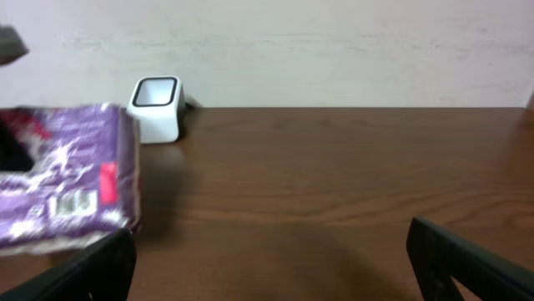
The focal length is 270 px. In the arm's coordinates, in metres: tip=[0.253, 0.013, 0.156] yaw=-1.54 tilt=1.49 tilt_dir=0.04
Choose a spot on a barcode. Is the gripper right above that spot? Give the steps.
Barcode: pixel (75, 204)
Where the gripper would land: below the picture
Gap right in the picture ≈ -0.162 m
Gap up in the picture ≈ 0.107 m
Picture right, in the arm's axes = (cos(yaw), sin(yaw)) = (cos(-1.54), sin(-1.54)) = (0.031, -1.000)
Picture up, in the arm's axes = (-sin(yaw), cos(yaw)) = (1.000, 0.031)
Move = gap right × picture right + gap up × picture up = -0.162 × (0.031, -1.000) + 0.107 × (1.000, 0.031) = (0.102, 0.165) m
Goal = tip + move = (0.253, 0.013) + (0.102, 0.165) = (0.355, 0.178) m
Distance to move = √(0.102² + 0.165²) = 0.194 m
Lined up (within 0.02 m)? 0.194 ≥ 0.02, so no
